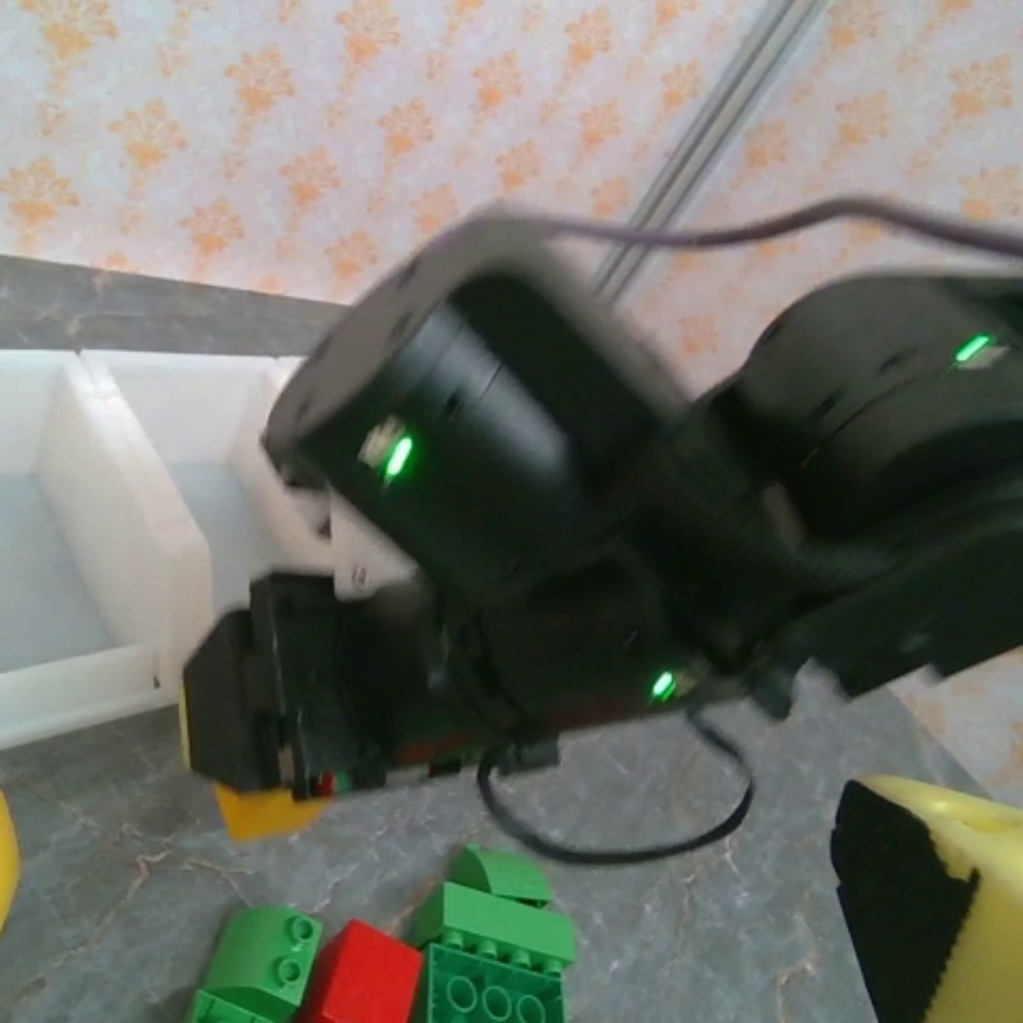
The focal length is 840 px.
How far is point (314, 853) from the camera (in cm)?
37.1
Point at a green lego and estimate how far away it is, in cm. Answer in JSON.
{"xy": [486, 926], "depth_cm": 34.7}
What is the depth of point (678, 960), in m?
0.417
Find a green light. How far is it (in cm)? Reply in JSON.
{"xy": [401, 448], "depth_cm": 15.9}
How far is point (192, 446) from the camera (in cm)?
51.1
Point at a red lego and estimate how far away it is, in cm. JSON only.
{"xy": [367, 970], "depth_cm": 31.1}
